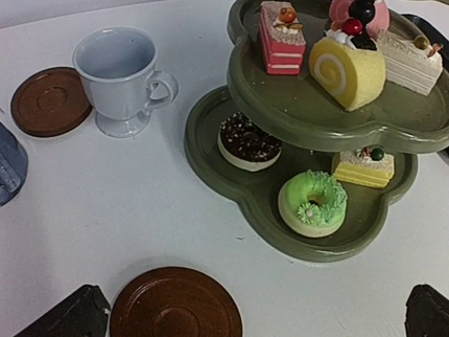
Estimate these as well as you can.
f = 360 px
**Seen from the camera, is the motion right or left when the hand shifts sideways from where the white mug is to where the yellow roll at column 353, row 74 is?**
Right.

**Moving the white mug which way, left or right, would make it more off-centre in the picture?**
Left.

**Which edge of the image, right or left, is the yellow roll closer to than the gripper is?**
Right.

